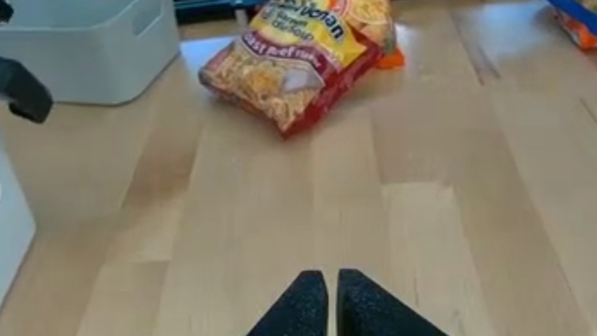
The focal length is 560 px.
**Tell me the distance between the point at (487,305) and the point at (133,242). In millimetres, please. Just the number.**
232

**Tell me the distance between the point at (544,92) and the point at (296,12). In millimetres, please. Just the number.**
215

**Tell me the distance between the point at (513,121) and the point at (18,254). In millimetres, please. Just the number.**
375

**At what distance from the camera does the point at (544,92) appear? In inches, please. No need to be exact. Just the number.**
18

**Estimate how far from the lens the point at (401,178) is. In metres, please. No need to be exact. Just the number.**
0.40

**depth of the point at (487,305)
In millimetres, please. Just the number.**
310

